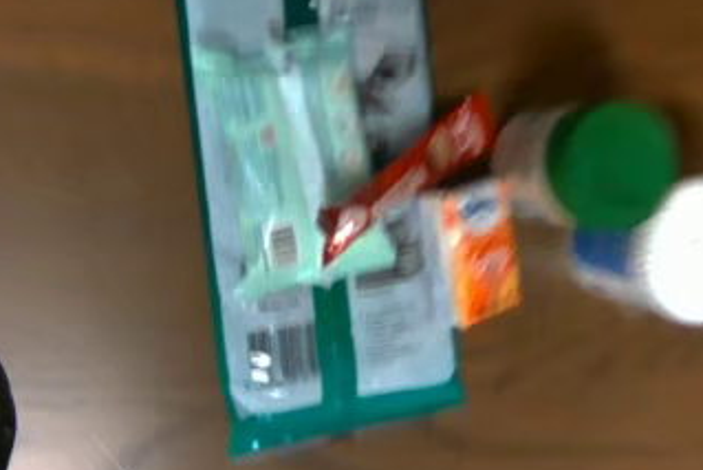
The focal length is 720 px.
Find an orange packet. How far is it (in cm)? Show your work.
Location: (466, 210)
Endpoints: (460, 188), (498, 313)
Size in pixels = √((498 − 460)² + (313 − 188)²) = 131 px
Real size ≈ 7.5 cm
Distance = focal length × real size ÷ size in pixels = 720 × 7.5 ÷ 131 = 41.2 cm
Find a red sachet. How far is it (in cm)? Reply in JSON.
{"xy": [457, 144], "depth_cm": 40.9}
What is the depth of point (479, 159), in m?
0.43
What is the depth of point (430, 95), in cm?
40.9
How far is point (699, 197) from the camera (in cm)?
37.8
